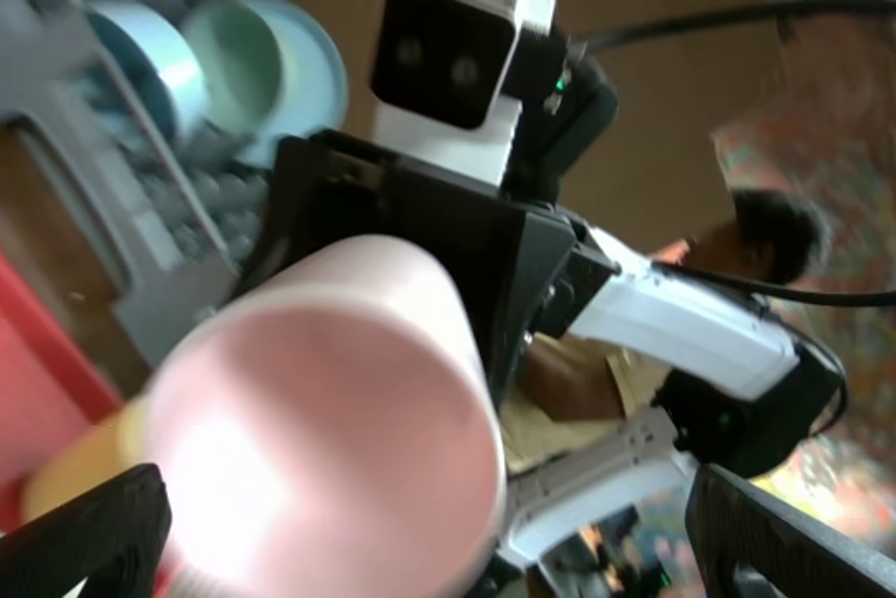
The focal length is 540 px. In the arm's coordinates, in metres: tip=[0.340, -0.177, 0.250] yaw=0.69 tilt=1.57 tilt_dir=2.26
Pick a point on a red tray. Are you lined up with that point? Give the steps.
Red tray: pixel (5, 392)
Spot straight below the gripper: (370, 514)
Error right in the picture ≈ -0.023 m
Error up in the picture ≈ 0.177 m
Picture right, in the arm's axes = (cos(yaw), sin(yaw)) = (cos(0.69), sin(0.69)) = (0.771, 0.637)
Picture up, in the arm's axes = (-sin(yaw), cos(yaw)) = (-0.637, 0.771)
Move = error right * picture right + error up * picture up = -0.023 * (0.771, 0.637) + 0.177 * (-0.637, 0.771) = (-0.130, 0.122) m
Goal = tip + move = (0.340, -0.177) + (-0.130, 0.122) = (0.210, -0.055) m
Length of the move = sqrt((-0.130)^2 + 0.122^2) = 0.178 m
Lined up (within 0.02 m)? 0.178 >= 0.02, so no
